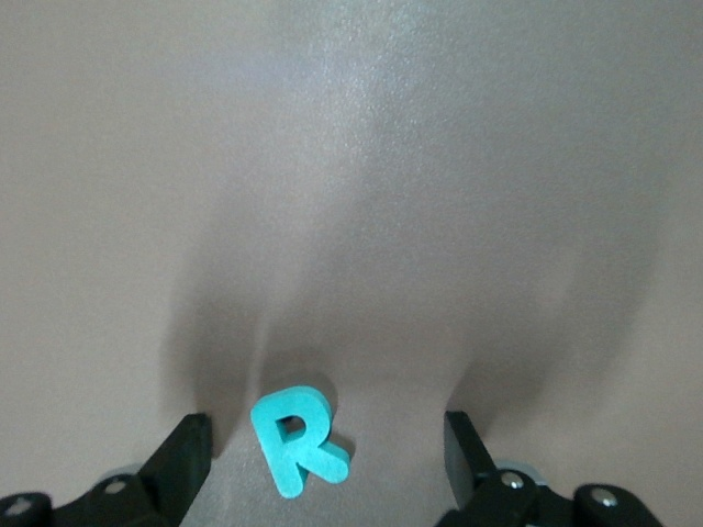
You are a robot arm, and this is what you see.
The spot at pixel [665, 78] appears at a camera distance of 0.140 metres.
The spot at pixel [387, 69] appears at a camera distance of 0.143 metres.
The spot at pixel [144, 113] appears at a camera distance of 0.148 metres.
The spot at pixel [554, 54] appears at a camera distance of 0.141 metres.
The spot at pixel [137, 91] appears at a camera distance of 0.148 metres.
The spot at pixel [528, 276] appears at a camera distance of 0.145 metres.
